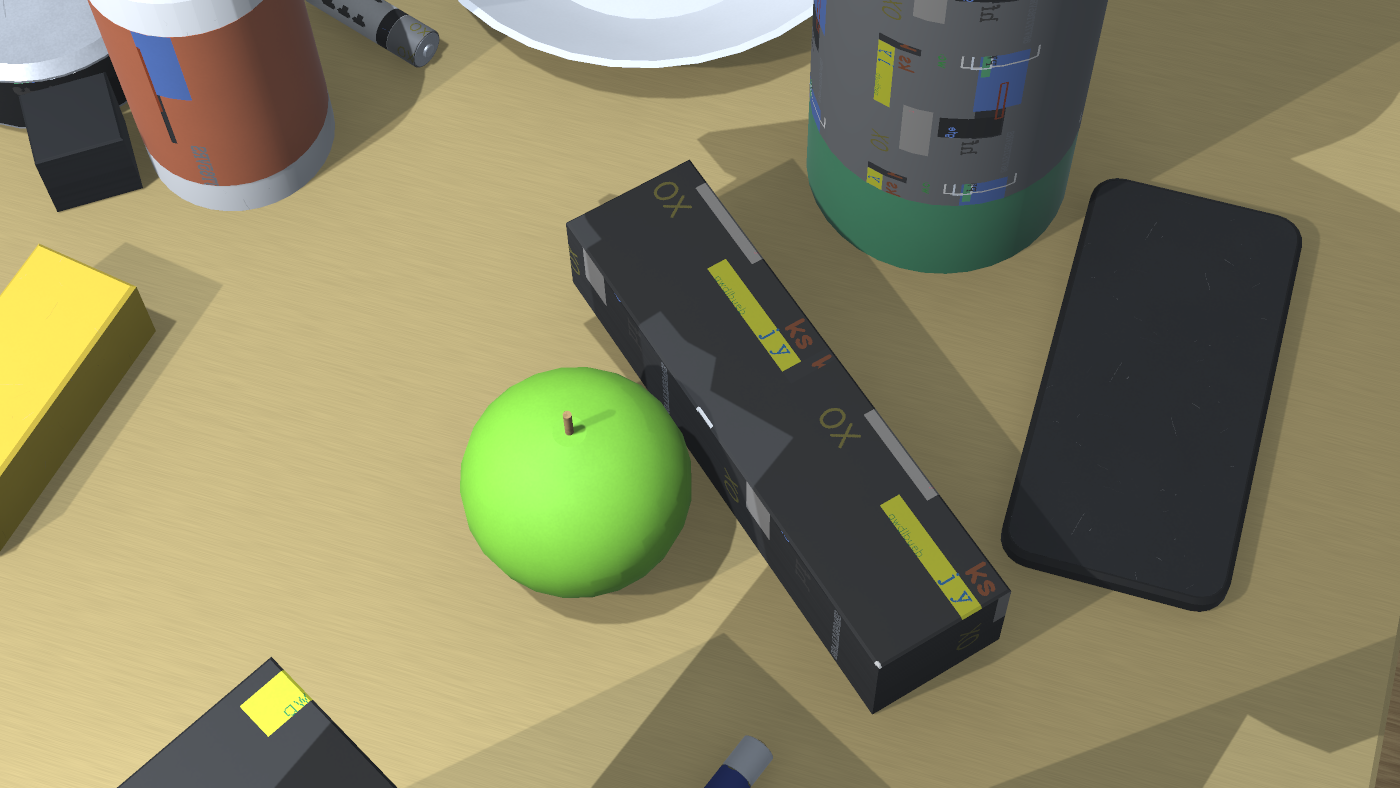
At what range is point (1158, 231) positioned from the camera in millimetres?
742

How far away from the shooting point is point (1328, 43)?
78.9 cm

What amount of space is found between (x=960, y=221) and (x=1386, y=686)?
0.627 ft

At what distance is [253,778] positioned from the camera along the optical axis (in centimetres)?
53.8

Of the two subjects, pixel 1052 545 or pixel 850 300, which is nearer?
pixel 1052 545

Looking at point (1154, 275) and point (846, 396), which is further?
point (1154, 275)

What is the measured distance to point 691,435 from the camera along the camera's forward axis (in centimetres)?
70.2

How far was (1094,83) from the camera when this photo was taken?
2.565 feet

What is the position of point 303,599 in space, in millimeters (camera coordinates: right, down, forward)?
(-121, 62, 692)

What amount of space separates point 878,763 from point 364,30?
313 millimetres

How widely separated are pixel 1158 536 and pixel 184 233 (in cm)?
33.2

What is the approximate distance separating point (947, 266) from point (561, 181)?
0.436 ft

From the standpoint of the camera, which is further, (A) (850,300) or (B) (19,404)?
(A) (850,300)

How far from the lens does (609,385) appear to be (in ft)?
2.17

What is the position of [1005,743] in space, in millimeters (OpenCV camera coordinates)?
(89, 102, 667)

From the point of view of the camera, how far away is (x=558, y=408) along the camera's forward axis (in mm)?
652

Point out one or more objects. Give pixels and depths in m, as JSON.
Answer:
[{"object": "battery", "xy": [385, 27], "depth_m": 0.782}]

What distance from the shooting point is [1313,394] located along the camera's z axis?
28.40 inches
